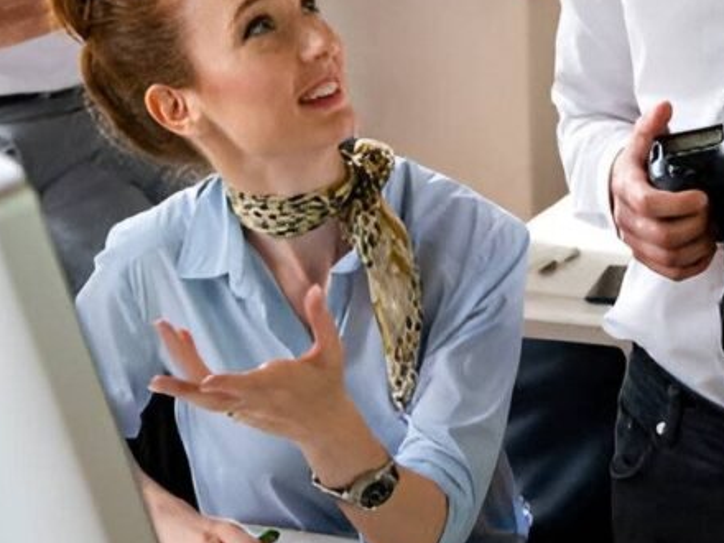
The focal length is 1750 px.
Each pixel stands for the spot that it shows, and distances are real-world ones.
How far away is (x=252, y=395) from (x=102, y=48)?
0.57 m

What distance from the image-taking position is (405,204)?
5.45 feet

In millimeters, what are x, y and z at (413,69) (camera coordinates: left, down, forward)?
(-106, -413, 3593)

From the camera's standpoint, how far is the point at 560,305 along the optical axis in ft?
7.56

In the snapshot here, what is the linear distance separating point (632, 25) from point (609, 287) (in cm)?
85

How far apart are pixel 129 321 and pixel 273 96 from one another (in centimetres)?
25

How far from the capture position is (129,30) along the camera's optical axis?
5.54 feet

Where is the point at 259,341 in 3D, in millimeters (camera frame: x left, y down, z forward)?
(93, 64, 1620)

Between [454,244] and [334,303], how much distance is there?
13cm

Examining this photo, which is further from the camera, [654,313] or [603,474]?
[603,474]

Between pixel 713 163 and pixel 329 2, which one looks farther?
pixel 329 2

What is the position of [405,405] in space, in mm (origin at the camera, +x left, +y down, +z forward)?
(-40, 121, 1587)

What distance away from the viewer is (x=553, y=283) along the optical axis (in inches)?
95.0

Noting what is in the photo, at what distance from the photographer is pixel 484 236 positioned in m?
1.64

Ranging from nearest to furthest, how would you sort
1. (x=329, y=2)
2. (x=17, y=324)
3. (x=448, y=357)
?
(x=17, y=324) < (x=448, y=357) < (x=329, y=2)

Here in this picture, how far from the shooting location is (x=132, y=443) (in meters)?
1.79

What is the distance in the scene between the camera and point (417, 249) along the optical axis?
1640 mm

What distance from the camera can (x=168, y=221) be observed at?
5.47 ft

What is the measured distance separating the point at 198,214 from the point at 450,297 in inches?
9.7

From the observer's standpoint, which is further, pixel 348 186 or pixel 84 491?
pixel 348 186

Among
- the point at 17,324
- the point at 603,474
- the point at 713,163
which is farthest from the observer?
the point at 603,474

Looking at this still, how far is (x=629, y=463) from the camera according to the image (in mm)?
1580

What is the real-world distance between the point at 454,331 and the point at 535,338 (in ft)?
2.06
